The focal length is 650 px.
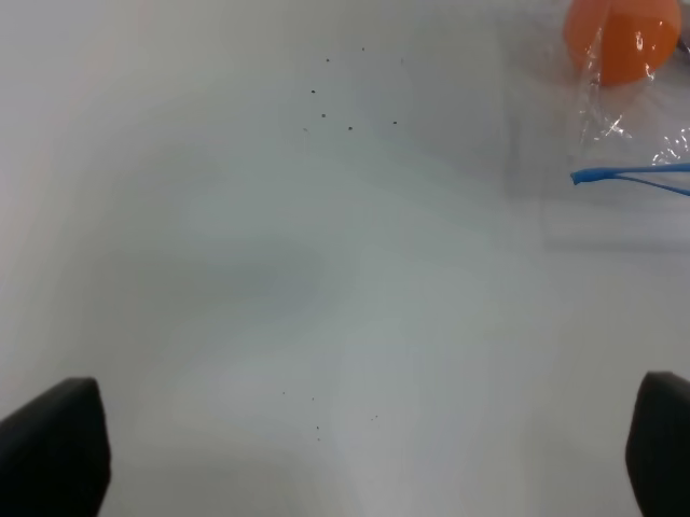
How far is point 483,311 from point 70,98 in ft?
1.110

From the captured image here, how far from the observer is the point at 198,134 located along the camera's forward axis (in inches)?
18.66

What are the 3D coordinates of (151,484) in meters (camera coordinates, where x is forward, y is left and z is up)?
(0.344, 0.100, -0.119)

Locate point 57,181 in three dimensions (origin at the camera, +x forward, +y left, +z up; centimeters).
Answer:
(45.1, 19.5, 5.1)

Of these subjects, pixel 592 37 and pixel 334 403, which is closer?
pixel 334 403

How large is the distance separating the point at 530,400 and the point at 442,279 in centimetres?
8.9

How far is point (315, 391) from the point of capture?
370 millimetres

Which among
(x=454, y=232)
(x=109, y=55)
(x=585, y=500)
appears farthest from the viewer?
(x=109, y=55)

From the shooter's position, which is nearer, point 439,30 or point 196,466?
point 196,466

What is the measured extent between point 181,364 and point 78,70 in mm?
266

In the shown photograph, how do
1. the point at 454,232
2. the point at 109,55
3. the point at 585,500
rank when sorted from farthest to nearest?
the point at 109,55, the point at 454,232, the point at 585,500

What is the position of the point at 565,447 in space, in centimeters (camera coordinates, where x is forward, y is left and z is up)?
(35.4, -11.9, -10.3)

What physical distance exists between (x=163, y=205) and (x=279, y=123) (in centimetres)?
10.5

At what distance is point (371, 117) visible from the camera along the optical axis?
1.582ft

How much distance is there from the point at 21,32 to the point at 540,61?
0.413 metres

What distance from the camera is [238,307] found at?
399 mm

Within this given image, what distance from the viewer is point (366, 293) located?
0.404 meters

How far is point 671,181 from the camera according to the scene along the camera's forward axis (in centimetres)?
45.1

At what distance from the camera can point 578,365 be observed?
37.9 centimetres

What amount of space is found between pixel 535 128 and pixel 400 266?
156 millimetres

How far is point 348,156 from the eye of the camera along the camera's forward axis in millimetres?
463

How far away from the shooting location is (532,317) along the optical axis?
15.57 inches
